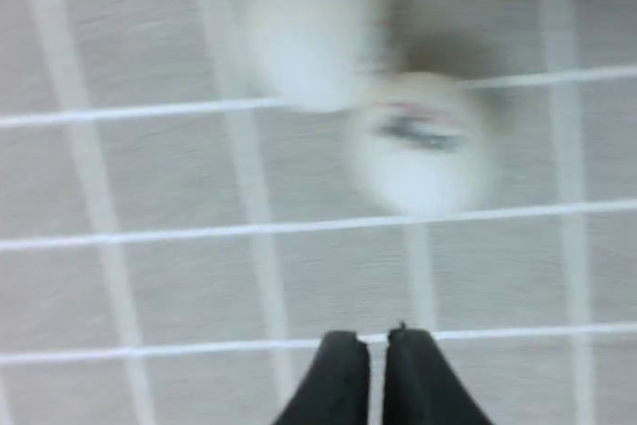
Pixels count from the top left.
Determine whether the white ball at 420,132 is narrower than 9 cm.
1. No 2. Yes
2
